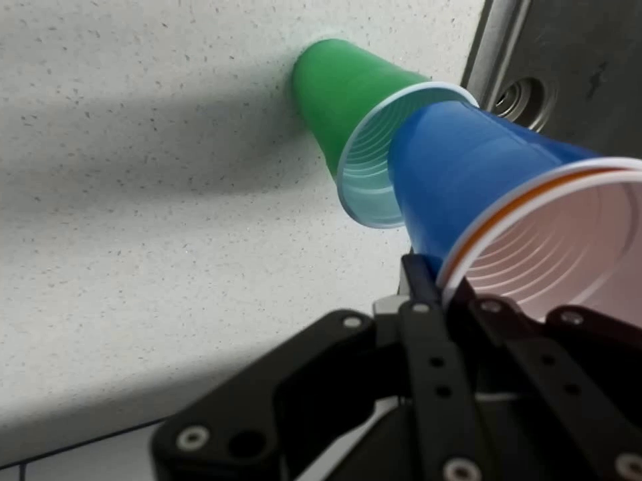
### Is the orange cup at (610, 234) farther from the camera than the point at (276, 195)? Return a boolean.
false

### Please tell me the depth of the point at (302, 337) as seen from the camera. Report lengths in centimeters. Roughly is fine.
12 cm

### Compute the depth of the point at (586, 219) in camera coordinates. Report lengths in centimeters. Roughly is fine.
19 cm

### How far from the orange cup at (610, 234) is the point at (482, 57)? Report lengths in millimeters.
240 mm

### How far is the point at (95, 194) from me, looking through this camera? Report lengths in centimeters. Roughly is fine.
35 cm

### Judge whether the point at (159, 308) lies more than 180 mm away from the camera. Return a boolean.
true

